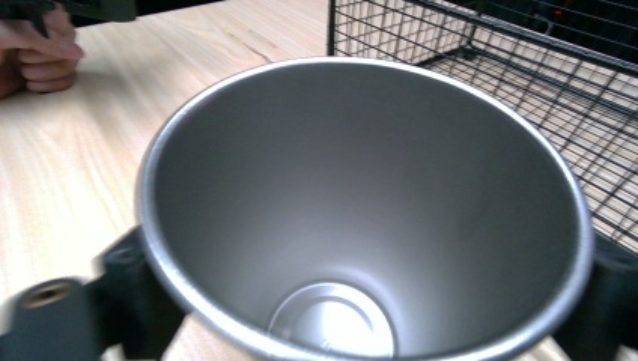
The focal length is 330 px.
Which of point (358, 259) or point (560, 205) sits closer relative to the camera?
point (560, 205)

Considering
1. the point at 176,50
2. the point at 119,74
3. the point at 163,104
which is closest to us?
the point at 163,104

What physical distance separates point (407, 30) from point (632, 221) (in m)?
0.31

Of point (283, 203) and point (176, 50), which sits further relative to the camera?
point (176, 50)

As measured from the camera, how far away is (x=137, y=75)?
308 mm

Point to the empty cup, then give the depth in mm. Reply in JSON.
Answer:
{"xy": [361, 203], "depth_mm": 112}

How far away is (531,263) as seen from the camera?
2.54 inches

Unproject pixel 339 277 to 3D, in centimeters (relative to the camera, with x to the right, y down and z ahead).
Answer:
(0.8, 3.8, 12.7)

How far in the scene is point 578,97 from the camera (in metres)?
0.30

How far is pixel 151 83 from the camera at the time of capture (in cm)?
30.0

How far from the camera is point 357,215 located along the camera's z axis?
115 mm

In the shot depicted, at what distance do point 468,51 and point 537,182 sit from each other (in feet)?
1.14

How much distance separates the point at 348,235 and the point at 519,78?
0.30m

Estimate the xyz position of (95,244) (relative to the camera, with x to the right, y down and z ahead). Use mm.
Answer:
(-123, 35, 179)

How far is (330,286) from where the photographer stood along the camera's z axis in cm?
12.7

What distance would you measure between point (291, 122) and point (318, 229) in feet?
0.14

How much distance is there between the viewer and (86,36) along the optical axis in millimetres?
364

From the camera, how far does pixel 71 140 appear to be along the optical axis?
238mm
